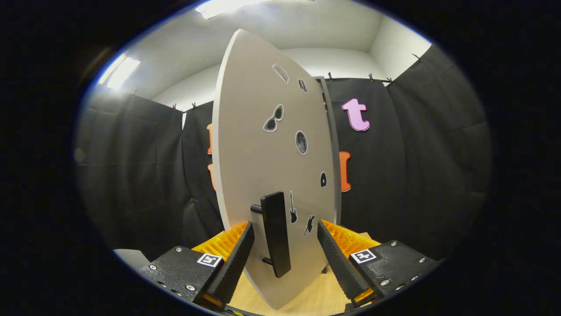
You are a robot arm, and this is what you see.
What's the range from the camera to the cabinet at column 329, row 131? 17.3in.
Does the spot at column 172, row 134 fall at a range of less than 20in from the camera? Reply YES or NO. NO.
Please determine whether the spot at column 259, row 170 is closer to the camera than the spot at column 205, row 201. Reply YES or NO. YES.
How far off is the spot at column 171, row 138 from whoever took this picture? 40.7in.
Nearer to camera: the spot at column 185, row 188, or the spot at column 314, row 79? The spot at column 314, row 79.
Depth to the spot at column 213, row 203, please. 43.8in.
Could you work out the distance between the spot at column 213, row 203 and the cabinet at column 329, row 131? 45.2in.
I need the actual distance from the spot at column 314, row 79 to the spot at column 259, row 170, not the on-screen one. 17.4in.
